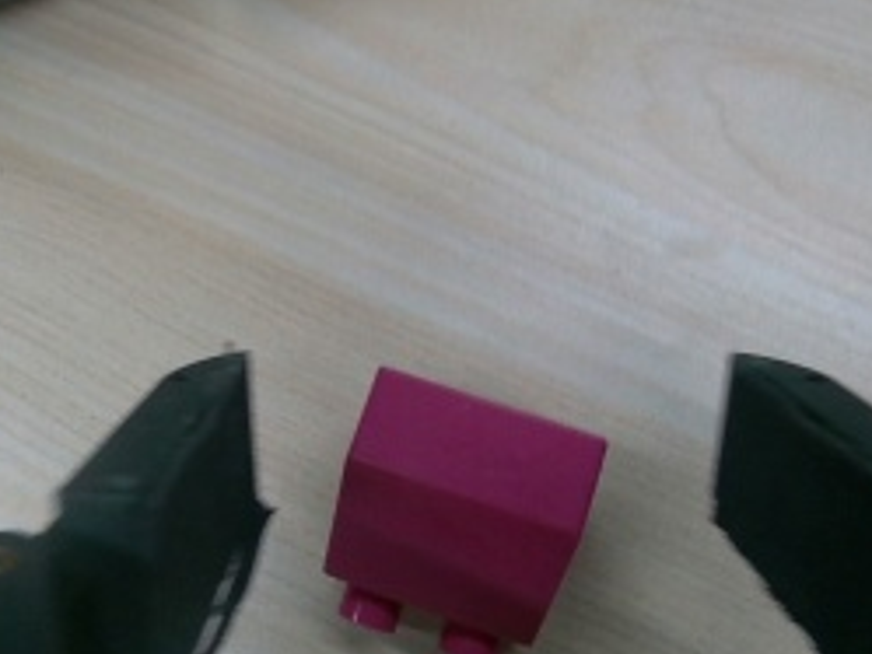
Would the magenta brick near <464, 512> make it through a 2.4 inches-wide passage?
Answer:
yes
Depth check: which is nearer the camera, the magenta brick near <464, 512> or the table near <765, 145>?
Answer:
the magenta brick
